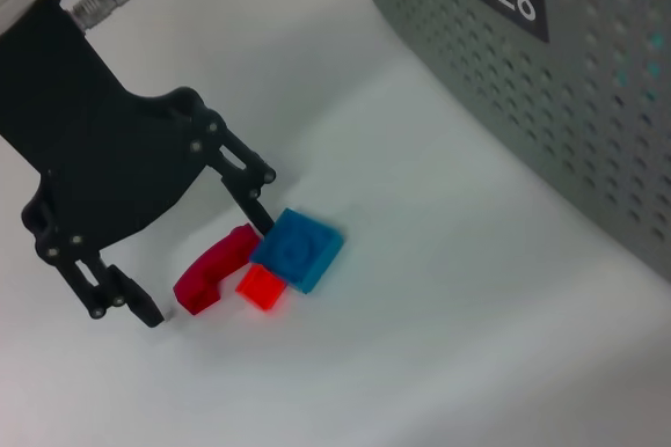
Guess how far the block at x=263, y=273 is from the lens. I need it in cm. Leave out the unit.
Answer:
32
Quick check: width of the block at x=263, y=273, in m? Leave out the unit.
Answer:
0.02
